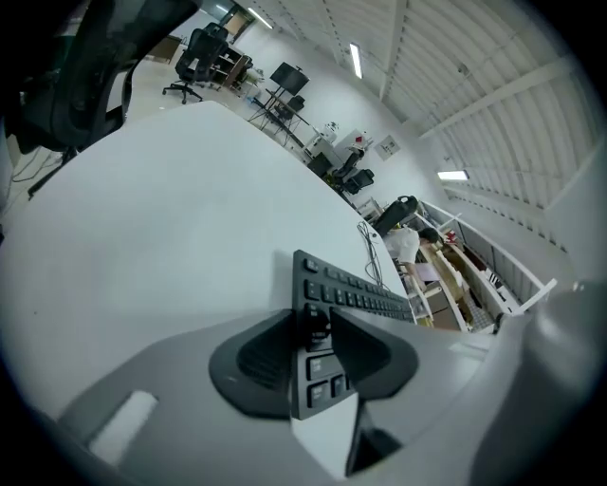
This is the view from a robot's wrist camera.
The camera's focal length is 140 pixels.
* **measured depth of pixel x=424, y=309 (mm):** 1151
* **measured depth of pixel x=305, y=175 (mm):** 327
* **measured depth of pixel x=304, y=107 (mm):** 3257
